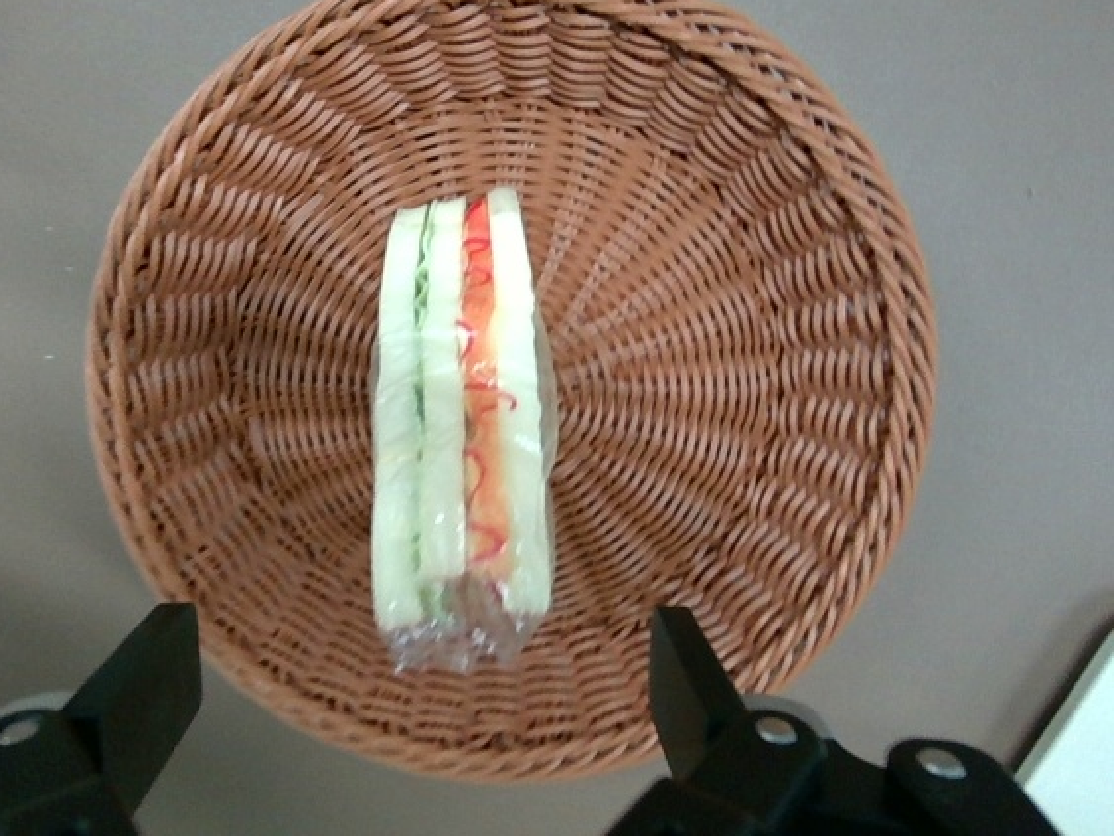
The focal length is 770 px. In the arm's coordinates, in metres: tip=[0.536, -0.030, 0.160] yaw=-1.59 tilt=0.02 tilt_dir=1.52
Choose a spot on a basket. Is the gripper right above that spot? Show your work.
Basket: at (749, 380)
Where the gripper would land: (442, 550)
Error right in the image ≈ 0.114 m
Error up in the image ≈ 0.025 m
Image right, in the arm's axes = (cos(yaw), sin(yaw)) = (cos(-1.59), sin(-1.59)) = (-0.019, -1.000)
Image up, in the arm's axes = (-sin(yaw), cos(yaw)) = (1.000, -0.019)
Move = error right × image right + error up × image up = 0.114 × (-0.019, -1.000) + 0.025 × (1.000, -0.019) = (0.023, -0.114) m
New position = tip + move = (0.536, -0.030) + (0.023, -0.114) = (0.559, -0.144) m
Distance to move = √(0.023² + (-0.114)²) = 0.116 m
Lined up (within 0.02 m)? 0.116 ≥ 0.02, so no
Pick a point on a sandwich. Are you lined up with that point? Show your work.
Sandwich: at (459, 421)
Where the gripper would land: (442, 550)
Error right in the image ≈ 0.004 m
Error up in the image ≈ 0.029 m
Image right, in the arm's axes = (cos(yaw), sin(yaw)) = (cos(-1.59), sin(-1.59)) = (-0.019, -1.000)
Image up, in the arm's axes = (-sin(yaw), cos(yaw)) = (1.000, -0.019)
Move = error right × image right + error up × image up = 0.004 × (-0.019, -1.000) + 0.029 × (1.000, -0.019) = (0.029, -0.005) m
New position = tip + move = (0.536, -0.030) + (0.029, -0.005) = (0.565, -0.035) m
Distance to move = √(0.029² + (-0.005)²) = 0.029 m
Lined up (within 0.02 m)? 0.029 ≥ 0.02, so no
